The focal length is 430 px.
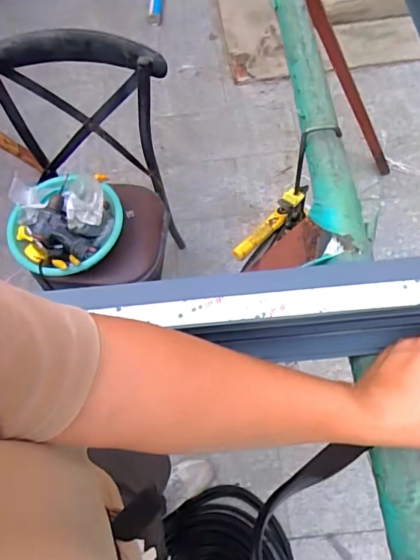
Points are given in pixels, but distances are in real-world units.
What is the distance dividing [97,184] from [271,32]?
1391 millimetres

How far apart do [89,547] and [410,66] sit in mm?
2233

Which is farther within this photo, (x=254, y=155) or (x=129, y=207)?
(x=254, y=155)

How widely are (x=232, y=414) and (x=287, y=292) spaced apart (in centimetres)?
13.0

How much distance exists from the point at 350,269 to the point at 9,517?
337mm

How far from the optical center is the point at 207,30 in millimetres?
2084

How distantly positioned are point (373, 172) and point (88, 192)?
1216mm

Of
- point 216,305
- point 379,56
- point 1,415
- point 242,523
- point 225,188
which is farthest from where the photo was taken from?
point 379,56

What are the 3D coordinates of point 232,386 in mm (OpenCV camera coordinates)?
(18, 84, 340)

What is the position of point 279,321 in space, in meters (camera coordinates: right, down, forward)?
(0.066, 0.039, 0.409)

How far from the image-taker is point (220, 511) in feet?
4.317

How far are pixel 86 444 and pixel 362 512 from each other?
126.5 cm

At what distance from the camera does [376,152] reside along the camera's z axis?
5.713 feet

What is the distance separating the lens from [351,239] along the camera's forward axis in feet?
1.678

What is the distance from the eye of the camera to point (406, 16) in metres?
2.028

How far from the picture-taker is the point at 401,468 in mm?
407

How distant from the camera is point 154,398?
313mm

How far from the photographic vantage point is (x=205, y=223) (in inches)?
70.74

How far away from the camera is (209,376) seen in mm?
336

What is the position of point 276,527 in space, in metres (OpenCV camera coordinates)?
(0.198, 0.737, 1.288)

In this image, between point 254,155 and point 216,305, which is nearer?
point 216,305

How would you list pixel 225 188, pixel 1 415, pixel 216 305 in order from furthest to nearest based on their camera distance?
pixel 225 188 > pixel 216 305 > pixel 1 415

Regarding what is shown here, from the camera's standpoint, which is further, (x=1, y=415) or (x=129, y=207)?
(x=129, y=207)
